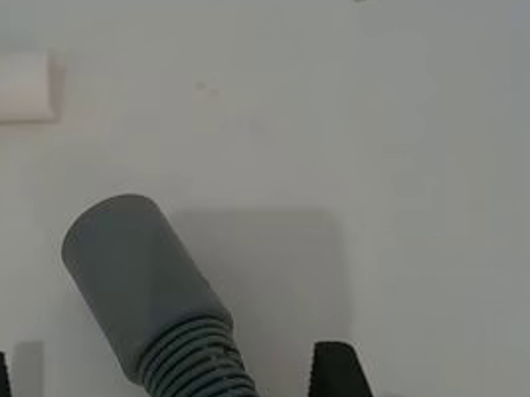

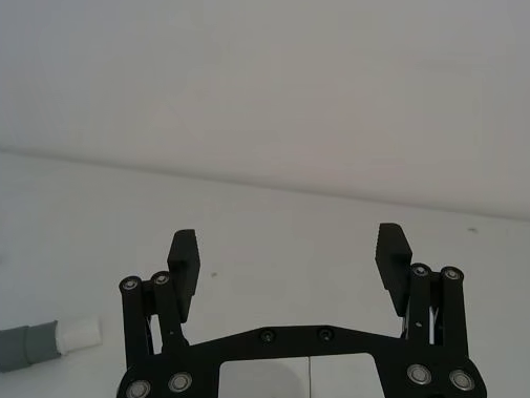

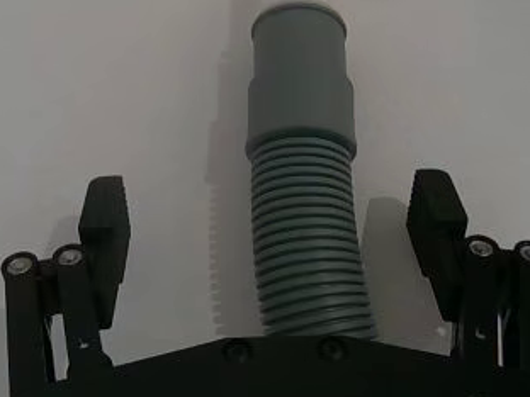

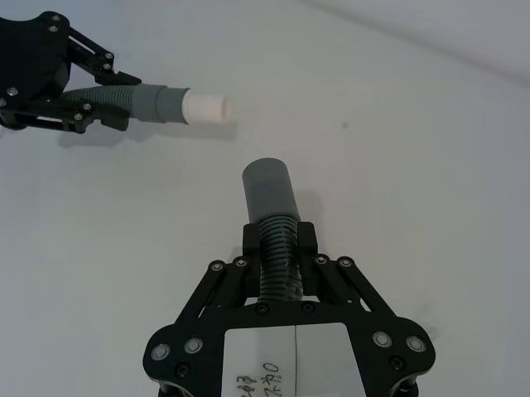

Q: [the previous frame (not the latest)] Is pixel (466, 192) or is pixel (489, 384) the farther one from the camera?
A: pixel (466, 192)
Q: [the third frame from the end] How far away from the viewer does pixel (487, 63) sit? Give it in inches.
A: about 13.9 inches
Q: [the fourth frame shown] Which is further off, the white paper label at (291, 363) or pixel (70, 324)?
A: pixel (70, 324)
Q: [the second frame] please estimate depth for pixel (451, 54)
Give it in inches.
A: about 14.0 inches
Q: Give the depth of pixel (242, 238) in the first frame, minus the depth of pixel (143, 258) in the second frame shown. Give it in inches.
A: -6.4 inches
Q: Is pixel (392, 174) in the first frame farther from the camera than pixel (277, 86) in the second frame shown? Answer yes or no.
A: no
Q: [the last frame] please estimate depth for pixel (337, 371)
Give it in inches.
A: about 3.6 inches
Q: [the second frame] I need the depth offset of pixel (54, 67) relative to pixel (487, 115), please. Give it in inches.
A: about 2.7 inches
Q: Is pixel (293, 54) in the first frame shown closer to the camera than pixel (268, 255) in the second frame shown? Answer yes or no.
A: yes
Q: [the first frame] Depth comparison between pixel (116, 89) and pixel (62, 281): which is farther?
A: pixel (116, 89)
